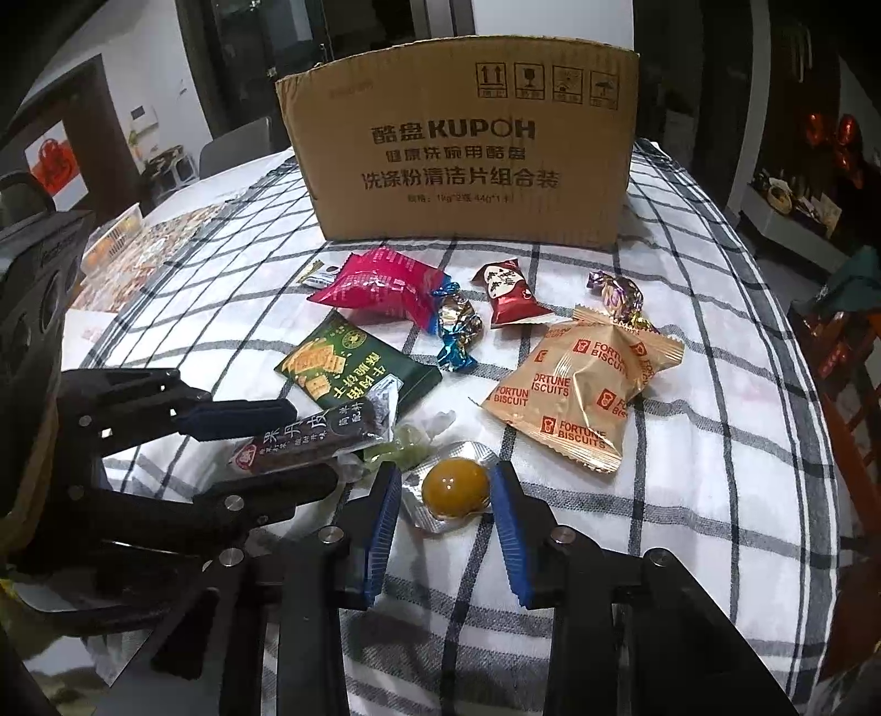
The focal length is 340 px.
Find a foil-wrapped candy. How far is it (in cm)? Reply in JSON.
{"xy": [460, 326], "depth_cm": 17.0}
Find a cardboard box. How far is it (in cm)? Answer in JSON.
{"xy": [484, 137], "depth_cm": 16.7}
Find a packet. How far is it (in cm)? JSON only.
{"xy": [570, 394], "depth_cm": 12.1}
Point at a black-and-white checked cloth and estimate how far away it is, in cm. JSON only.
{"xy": [726, 478], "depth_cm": 11.5}
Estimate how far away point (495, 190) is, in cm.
19.8
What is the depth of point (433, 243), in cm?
24.3
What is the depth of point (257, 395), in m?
0.176
